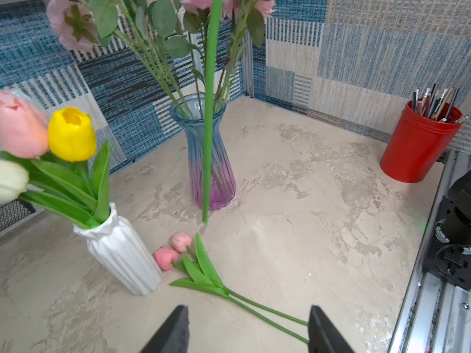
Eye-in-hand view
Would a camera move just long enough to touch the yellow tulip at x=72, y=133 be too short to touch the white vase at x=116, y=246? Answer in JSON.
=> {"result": "yes"}
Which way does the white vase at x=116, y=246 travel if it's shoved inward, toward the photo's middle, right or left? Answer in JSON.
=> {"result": "right"}
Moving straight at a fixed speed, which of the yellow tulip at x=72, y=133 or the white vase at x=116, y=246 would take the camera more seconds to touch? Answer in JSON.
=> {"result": "the white vase"}
